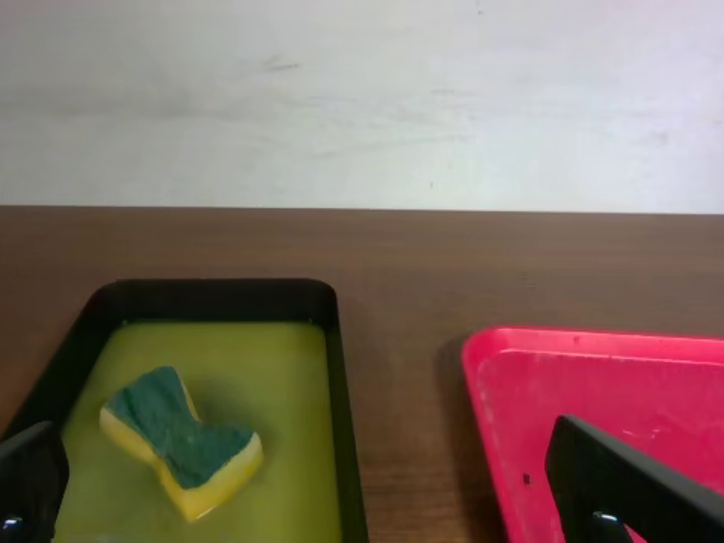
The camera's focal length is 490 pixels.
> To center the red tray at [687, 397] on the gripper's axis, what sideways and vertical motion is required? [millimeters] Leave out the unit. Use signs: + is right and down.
(264, 156)
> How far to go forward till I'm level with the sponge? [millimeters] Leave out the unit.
120
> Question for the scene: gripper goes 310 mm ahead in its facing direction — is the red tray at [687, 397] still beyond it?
no
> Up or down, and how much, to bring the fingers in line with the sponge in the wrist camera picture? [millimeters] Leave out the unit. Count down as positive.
131
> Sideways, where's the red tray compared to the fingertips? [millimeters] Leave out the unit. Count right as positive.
264
